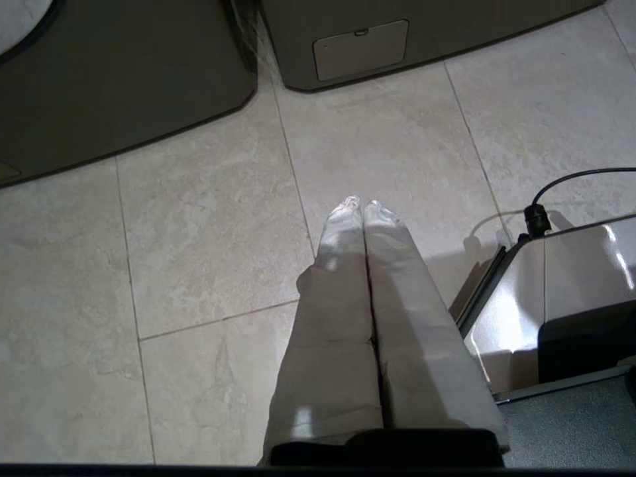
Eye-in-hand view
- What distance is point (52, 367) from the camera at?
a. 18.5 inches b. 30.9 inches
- b
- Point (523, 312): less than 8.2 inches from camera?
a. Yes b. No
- b
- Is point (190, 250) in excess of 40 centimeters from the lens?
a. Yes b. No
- a
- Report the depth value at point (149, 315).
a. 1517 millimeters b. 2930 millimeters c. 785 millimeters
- c
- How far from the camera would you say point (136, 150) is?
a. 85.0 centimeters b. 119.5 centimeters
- a
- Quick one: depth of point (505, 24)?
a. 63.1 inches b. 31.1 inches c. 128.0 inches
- b
